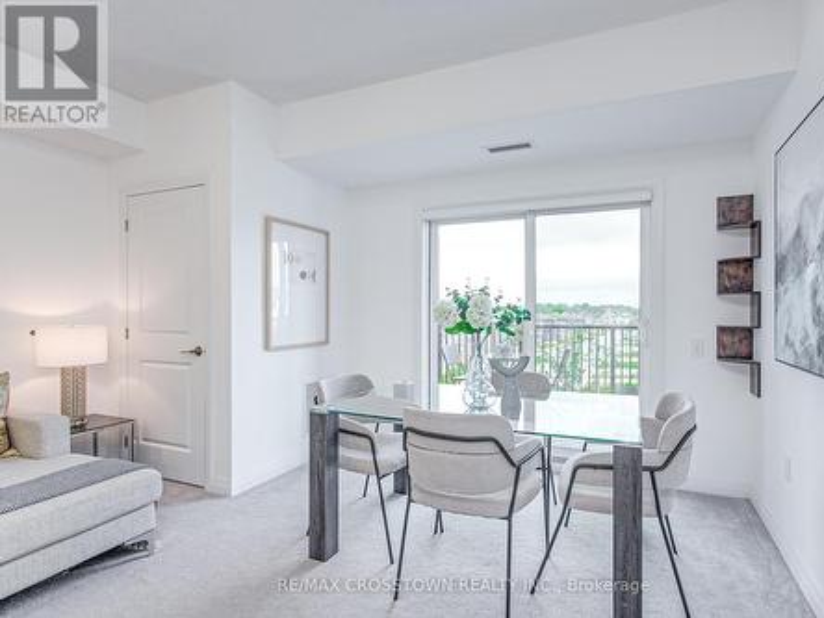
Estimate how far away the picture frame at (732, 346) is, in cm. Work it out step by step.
Edges: (715, 343), (753, 343)
Real size ≈ 24.1 cm
Size in pixels = 753 − 715 = 38 px
Focal length ≈ 480 px
Depth = focal length × real size / size in pixels = 480 × 24.1 / 38 = 304.4 cm
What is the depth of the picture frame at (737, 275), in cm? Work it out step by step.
Edges: (735, 257), (735, 295)
Real size ≈ 23.6 cm
Size in pixels = 295 − 257 = 38 px
Depth = focal length × real size / size in pixels = 480 × 23.6 / 38 = 298.1 cm
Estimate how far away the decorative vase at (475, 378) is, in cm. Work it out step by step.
Edges: (475, 333), (485, 413)
Real size ≈ 41.0 cm
Size in pixels = √((485 − 475)² + (413 − 333)²) = 81 px
Depth = focal length × real size / size in pixels = 480 × 41.0 / 81 = 243.0 cm
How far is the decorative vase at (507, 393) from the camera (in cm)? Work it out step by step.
Edges: (510, 357), (514, 422)
Real size ≈ 32.3 cm
Size in pixels = √((514 − 510)² + (422 − 357)²) = 65 px
Depth = focal length × real size / size in pixels = 480 × 32.3 / 65 = 238.5 cm
